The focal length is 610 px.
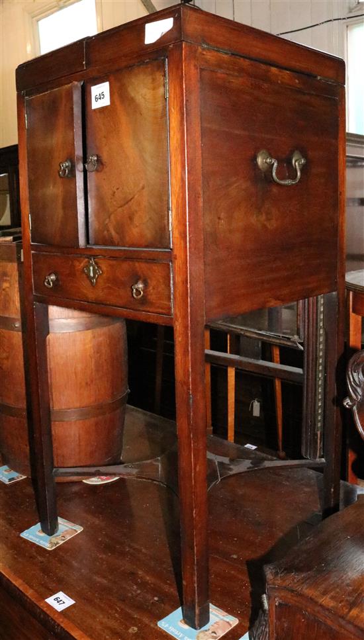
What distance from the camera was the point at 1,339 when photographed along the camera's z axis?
77.1 inches

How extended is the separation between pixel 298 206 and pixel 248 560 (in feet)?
2.76

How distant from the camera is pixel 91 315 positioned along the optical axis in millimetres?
1856

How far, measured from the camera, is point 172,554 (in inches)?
59.7

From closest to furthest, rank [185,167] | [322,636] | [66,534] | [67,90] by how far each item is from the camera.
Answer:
[322,636] < [185,167] < [67,90] < [66,534]

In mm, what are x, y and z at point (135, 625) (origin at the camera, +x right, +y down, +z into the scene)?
(-96, 628, 1259)

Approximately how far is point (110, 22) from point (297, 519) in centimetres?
411

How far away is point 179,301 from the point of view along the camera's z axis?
1105mm

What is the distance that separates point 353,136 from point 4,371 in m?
1.96

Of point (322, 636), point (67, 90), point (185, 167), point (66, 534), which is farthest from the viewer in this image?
point (66, 534)

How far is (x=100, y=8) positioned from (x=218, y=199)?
410 cm

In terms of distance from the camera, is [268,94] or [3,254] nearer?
[268,94]

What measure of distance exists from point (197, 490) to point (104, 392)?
0.82 meters

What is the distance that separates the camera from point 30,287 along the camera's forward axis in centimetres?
153

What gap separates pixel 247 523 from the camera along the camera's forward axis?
164cm

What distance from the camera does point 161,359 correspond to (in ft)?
12.2

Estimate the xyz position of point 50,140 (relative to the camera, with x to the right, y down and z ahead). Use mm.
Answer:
(-297, -406, 1384)

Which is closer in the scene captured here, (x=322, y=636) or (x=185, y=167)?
(x=322, y=636)

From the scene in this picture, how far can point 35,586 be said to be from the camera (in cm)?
140

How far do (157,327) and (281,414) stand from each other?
4.29 ft

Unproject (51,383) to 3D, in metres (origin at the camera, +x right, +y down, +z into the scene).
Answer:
(-0.40, 0.19, 1.86)

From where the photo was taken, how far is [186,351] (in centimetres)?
111

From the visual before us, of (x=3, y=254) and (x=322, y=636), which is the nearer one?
(x=322, y=636)
